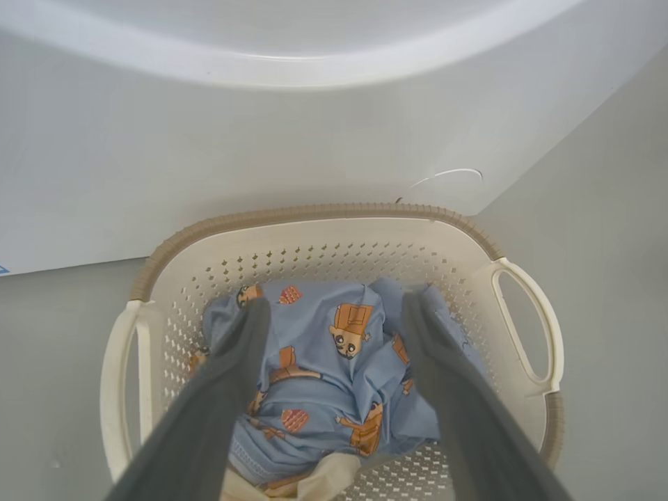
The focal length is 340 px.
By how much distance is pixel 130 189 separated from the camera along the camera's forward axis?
23.1cm

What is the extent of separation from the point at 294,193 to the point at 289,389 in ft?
0.506

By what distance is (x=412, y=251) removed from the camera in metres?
0.320

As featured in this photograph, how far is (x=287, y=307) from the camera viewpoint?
0.868 ft

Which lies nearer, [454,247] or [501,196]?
[454,247]

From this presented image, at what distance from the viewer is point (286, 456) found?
0.241m

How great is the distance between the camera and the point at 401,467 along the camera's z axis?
269 mm

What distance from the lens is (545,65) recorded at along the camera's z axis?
0.709 ft

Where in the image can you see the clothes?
(331, 361)

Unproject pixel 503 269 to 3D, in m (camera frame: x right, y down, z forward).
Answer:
(0.137, 0.016, 0.275)

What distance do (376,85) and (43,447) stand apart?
0.369 m

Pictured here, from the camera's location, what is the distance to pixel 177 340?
0.243m

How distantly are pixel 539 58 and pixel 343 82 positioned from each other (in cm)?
13.0

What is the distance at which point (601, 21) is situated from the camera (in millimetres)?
190

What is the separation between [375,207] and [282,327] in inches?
4.66

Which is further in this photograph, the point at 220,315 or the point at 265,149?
the point at 220,315

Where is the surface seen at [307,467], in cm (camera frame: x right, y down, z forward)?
(-1.9, 15.3, 24.4)

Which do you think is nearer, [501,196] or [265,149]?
[265,149]
